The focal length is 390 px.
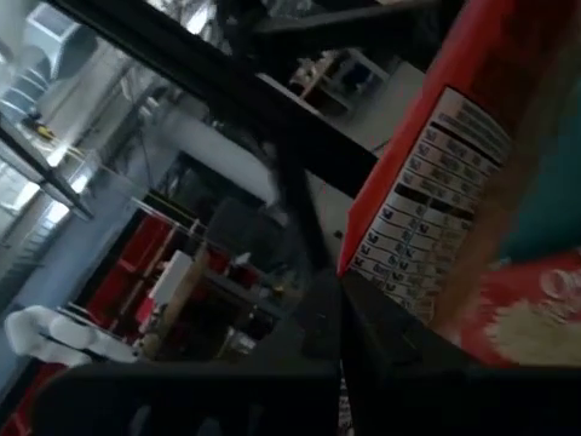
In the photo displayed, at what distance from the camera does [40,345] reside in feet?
6.297

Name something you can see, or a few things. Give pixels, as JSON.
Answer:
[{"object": "red popcorn bag", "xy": [452, 145]}]

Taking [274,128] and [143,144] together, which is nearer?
[274,128]

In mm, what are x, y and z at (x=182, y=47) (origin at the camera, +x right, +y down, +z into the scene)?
(-76, -119, 278)

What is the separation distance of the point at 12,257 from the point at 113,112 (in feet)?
5.736

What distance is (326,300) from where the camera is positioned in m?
0.081

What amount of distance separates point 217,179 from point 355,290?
450.8cm

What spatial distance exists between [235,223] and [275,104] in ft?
9.289

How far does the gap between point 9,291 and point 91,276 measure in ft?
4.182

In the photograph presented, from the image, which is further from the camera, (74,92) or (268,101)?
(74,92)

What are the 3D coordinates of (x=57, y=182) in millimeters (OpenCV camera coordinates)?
(-2011, -309, 3465)

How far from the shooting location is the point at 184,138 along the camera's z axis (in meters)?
4.513

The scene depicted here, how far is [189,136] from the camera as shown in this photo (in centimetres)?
452.7

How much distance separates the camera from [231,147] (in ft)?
15.105

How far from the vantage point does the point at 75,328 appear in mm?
1967

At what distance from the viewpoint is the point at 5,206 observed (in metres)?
3.661

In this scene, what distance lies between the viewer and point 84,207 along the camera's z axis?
13.875 feet

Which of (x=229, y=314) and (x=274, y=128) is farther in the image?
(x=229, y=314)
